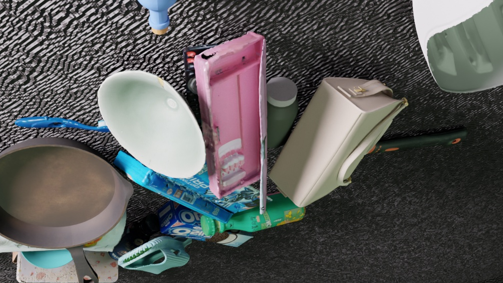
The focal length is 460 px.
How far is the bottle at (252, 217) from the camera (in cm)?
92.9
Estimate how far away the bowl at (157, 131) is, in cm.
61.5
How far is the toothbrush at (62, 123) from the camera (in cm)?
64.8
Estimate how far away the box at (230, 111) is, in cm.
59.8
